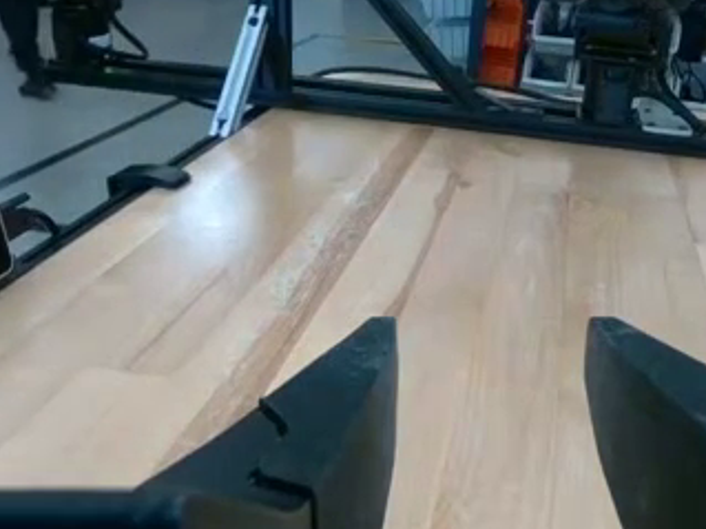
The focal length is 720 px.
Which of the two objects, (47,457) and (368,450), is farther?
(47,457)

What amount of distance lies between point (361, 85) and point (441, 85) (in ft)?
0.345

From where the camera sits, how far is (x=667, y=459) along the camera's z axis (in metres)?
0.076

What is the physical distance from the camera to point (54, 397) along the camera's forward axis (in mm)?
349

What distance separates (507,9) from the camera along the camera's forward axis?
8.275ft

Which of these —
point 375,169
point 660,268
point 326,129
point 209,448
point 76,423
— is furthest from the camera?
point 326,129

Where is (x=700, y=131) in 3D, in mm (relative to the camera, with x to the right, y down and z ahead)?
(348, -132, 677)

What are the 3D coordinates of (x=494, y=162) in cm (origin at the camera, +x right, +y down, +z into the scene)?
(13.2, -9.4, 64.8)

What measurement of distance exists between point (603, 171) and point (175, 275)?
0.397 metres

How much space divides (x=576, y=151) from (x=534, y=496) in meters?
0.468

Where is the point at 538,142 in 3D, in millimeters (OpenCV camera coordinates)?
(189, -123, 704)

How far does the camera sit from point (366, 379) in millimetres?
82

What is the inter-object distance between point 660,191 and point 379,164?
9.74 inches

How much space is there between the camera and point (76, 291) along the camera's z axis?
43.6 cm

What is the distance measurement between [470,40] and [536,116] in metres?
2.005

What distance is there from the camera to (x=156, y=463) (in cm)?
31.2

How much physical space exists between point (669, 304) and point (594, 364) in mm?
368

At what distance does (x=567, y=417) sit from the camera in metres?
0.338

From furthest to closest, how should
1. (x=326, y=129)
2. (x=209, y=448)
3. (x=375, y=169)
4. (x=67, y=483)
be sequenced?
(x=326, y=129), (x=375, y=169), (x=67, y=483), (x=209, y=448)

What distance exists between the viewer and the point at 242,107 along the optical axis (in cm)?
71.6

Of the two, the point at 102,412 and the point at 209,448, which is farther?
the point at 102,412

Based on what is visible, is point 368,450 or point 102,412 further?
point 102,412

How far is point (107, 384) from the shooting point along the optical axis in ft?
1.178
